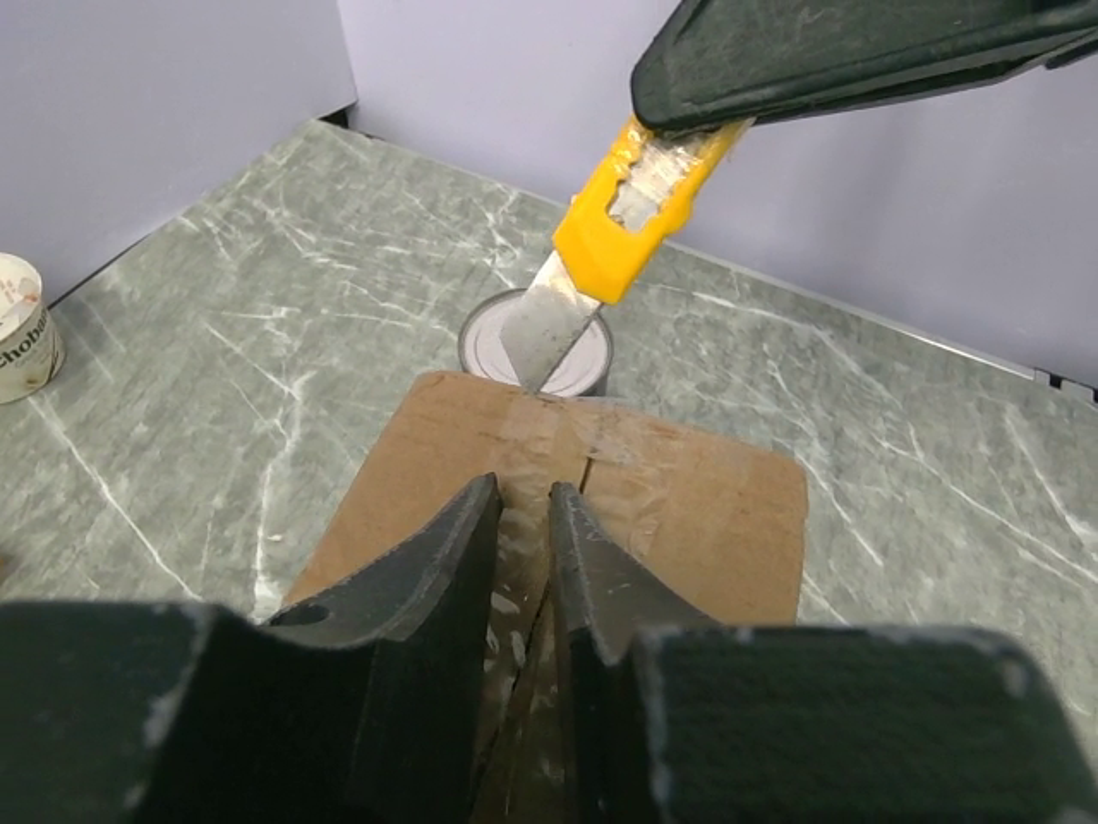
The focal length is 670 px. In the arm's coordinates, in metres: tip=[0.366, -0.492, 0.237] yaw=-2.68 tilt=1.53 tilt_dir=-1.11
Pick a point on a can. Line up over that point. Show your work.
Can: at (31, 351)
Where the gripper would land: (520, 511)
Error right in the image ≈ -0.311 m
Error up in the image ≈ 0.198 m
Image right, in the arm's axes = (cos(yaw), sin(yaw)) = (cos(-2.68), sin(-2.68)) = (-0.895, -0.445)
Image up, in the arm's axes = (-sin(yaw), cos(yaw)) = (0.445, -0.895)
Move = error right × image right + error up × image up = -0.311 × (-0.895, -0.445) + 0.198 × (0.445, -0.895) = (0.366, -0.039) m
New position = tip + move = (0.366, -0.492) + (0.366, -0.039) = (0.732, -0.531) m
Length of the move = √(0.366² + (-0.039)²) = 0.368 m
Lined up before moving (within 0.02 m)? 0.368 ≥ 0.02, so no
